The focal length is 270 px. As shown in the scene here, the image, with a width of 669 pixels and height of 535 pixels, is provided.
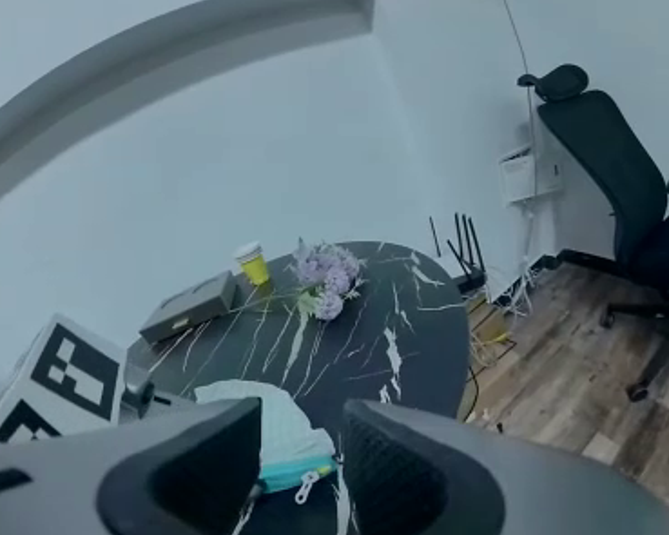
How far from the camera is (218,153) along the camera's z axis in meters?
0.744

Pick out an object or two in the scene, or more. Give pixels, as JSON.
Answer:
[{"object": "black office chair", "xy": [668, 240]}]

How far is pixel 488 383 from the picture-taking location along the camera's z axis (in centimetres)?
87.3

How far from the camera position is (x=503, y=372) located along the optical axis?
0.883 m

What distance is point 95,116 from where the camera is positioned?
56.7 cm

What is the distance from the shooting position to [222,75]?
69.0 centimetres

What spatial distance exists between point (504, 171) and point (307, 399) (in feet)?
4.122

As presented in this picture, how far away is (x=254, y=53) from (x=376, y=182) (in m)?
0.597

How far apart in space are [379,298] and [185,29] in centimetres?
90.5

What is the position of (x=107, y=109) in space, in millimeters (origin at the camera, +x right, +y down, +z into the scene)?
(-650, -470, 579)

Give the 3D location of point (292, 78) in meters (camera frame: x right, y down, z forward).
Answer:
(-0.124, -0.609, 0.775)

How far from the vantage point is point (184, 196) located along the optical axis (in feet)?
2.401

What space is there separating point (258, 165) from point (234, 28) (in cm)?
46.3

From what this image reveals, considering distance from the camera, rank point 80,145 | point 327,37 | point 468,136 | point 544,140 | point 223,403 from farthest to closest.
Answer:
point 544,140 > point 468,136 > point 327,37 > point 80,145 > point 223,403

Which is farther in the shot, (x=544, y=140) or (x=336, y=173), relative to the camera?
(x=544, y=140)

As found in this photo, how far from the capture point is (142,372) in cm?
15.9

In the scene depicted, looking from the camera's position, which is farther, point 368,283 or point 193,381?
point 368,283

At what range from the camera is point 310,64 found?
78.4cm
